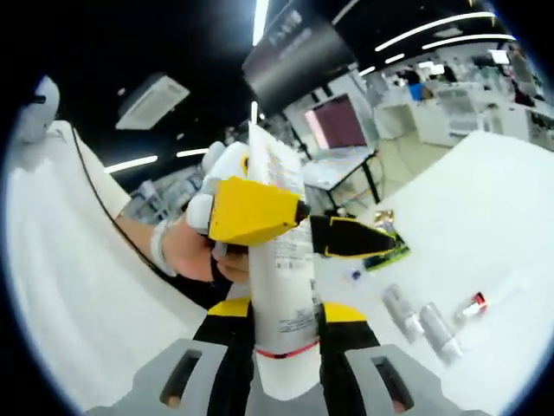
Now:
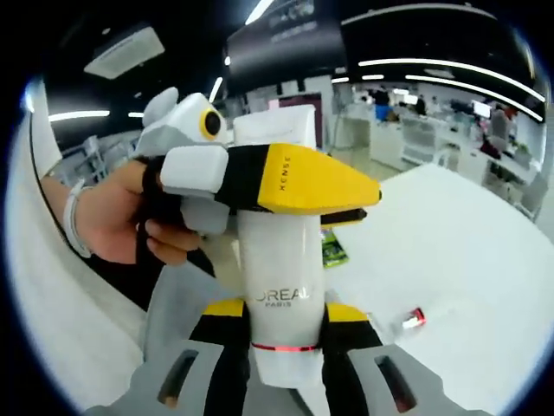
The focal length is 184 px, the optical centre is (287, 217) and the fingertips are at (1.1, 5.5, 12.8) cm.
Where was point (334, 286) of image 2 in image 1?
[397, 280]
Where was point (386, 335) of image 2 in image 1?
[449, 326]
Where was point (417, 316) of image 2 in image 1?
[478, 302]
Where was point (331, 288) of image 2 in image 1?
[395, 282]
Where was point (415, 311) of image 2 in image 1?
[475, 297]
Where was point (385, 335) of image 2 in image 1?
[448, 326]
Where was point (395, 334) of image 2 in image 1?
[457, 323]
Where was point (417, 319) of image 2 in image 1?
[478, 305]
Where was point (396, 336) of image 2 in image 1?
[460, 325]
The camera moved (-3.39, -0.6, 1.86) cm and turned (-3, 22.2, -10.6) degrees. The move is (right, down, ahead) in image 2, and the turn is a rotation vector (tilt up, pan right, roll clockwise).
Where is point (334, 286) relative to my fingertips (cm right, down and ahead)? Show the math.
Same point in image 1: (397, 280)
Lens distortion: too large to triangulate
Depth by eye ≈ 36.1 cm
Right of the camera ≈ 9.8 cm
Down from the camera ≈ 14.6 cm
Offset = (right, down, depth) - fingertips = (9.8, 14.6, 36.1) - (1.1, 5.5, 12.8) = (8.7, 9.1, 23.3) cm
Would closing now pinch that exact spot? no
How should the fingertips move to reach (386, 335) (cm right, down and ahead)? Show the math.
Same point in image 1: (449, 326)
Lens distortion: too large to triangulate
Depth by eye ≈ 24.6 cm
Right of the camera ≈ 17.8 cm
Down from the camera ≈ 21.4 cm
Offset = (right, down, depth) - fingertips = (17.8, 21.4, 24.6) - (1.1, 5.5, 12.8) = (16.7, 15.9, 11.8) cm
Would closing now pinch that exact spot? no
